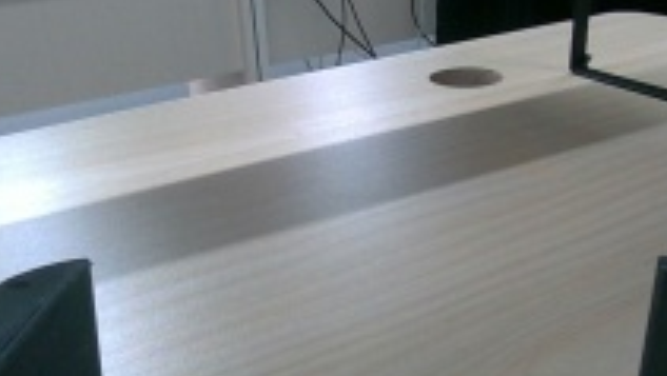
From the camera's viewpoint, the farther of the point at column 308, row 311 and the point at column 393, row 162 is the point at column 393, row 162.
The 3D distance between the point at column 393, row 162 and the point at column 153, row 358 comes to 208 millimetres.
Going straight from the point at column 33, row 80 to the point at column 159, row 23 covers 249 millimetres.
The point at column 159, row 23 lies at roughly 1287 millimetres from the camera.
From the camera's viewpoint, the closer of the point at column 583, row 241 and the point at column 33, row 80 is the point at column 583, row 241.
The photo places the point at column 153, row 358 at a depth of 246 millimetres.
